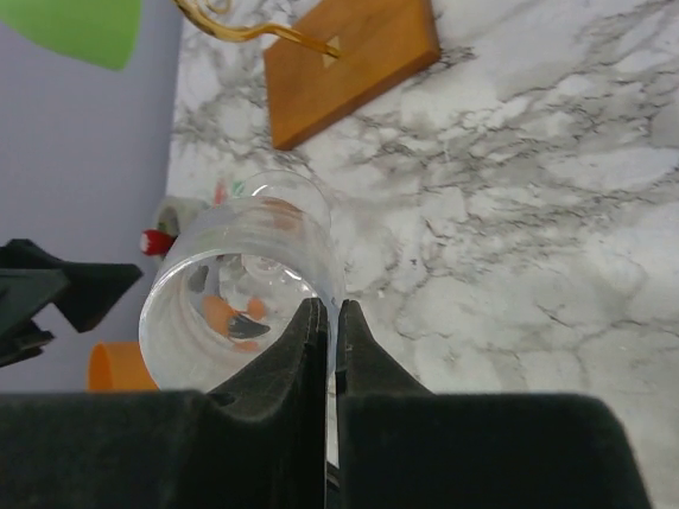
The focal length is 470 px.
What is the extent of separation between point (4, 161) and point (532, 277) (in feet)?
2.290

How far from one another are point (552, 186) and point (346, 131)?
215 mm

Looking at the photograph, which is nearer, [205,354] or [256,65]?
[205,354]

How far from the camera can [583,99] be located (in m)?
0.295

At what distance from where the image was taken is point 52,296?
297 mm

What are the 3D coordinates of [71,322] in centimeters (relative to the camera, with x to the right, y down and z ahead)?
(-22.7, 5.7, 39.9)

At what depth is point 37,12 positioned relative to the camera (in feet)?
1.105

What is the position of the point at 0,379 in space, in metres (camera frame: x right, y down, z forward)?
(-0.490, 0.180, 0.680)

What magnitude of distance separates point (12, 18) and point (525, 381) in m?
0.448

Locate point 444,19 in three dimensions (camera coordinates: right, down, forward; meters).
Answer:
(0.086, -0.193, 0.376)

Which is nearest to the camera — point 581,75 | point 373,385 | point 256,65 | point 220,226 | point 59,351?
point 373,385

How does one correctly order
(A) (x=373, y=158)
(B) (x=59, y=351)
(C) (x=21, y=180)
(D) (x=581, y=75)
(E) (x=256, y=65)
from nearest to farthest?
(D) (x=581, y=75), (A) (x=373, y=158), (E) (x=256, y=65), (C) (x=21, y=180), (B) (x=59, y=351)

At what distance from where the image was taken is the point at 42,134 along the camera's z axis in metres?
0.674

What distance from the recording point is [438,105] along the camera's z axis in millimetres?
377

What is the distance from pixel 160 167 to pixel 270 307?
69.3cm

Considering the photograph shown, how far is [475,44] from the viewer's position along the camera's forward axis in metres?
0.354

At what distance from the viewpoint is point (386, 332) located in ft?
1.346

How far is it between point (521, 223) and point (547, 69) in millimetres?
107

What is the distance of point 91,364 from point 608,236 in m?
0.485

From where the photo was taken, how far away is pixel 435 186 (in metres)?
0.377

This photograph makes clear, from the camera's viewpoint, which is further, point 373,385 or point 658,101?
point 658,101

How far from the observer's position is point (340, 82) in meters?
0.436

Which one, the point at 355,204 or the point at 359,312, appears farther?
the point at 355,204
